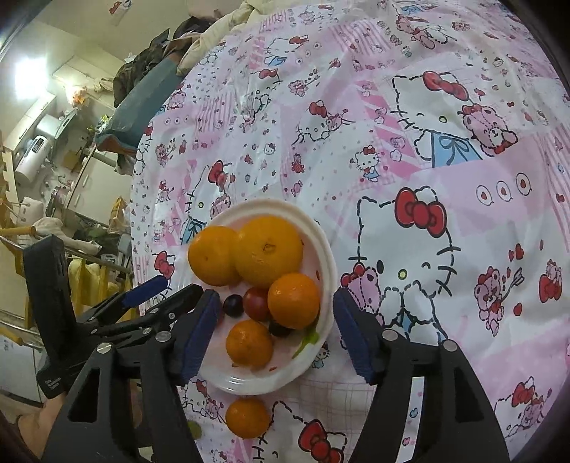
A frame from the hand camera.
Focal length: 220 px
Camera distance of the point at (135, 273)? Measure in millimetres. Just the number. 400
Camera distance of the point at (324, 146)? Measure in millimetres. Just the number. 215
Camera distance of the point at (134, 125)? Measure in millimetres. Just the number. 387
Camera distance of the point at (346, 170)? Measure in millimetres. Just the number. 191
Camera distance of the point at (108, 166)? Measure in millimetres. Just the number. 1889
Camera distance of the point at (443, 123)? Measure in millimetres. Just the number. 137
